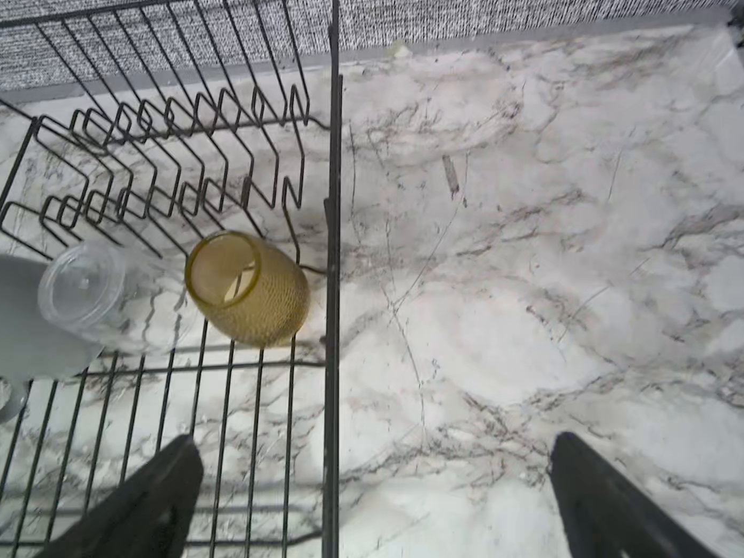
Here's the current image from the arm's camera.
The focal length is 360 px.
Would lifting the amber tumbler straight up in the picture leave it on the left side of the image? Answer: Yes
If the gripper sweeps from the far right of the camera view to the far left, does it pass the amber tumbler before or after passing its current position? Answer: After
